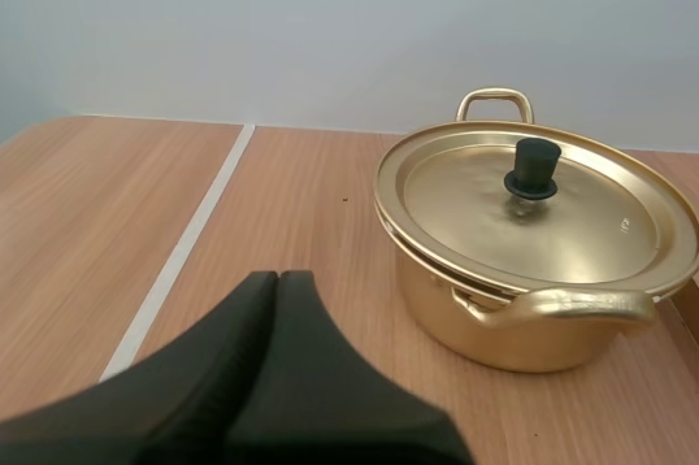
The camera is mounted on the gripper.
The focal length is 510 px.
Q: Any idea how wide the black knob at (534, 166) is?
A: Something like 2.1 cm.
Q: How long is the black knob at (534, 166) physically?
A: Around 3.3 cm long.
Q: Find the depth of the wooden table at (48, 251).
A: 35.2 cm, roughly.
